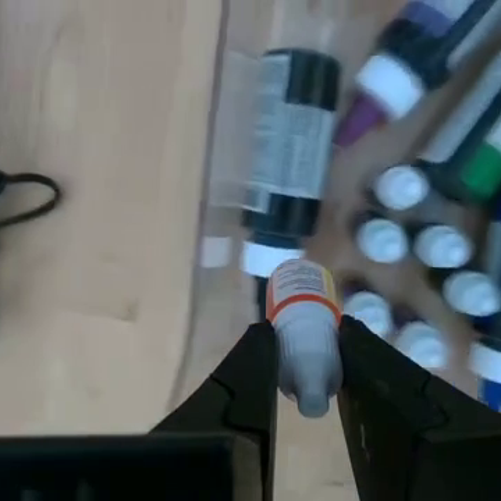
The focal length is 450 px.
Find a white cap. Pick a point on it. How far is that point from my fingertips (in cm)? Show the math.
Where the fingertips would meet: pixel (300, 334), depth ≈ 11.0 cm
White cap: pixel (388, 81), depth ≈ 18.2 cm
Ahead = object depth - fingertip depth = 18.2 - 11.0 = 7.2 cm
Right of the fingertips ≈ 4.3 cm
Down from the fingertips ≈ -9.0 cm
Straight-line distance = √(ahead² + right² + down²) = √(7.2² + 4.3² + (-9.0)²) = 12.3 cm
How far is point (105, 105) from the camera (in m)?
0.216
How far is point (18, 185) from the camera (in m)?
0.224
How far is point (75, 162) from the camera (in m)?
0.222
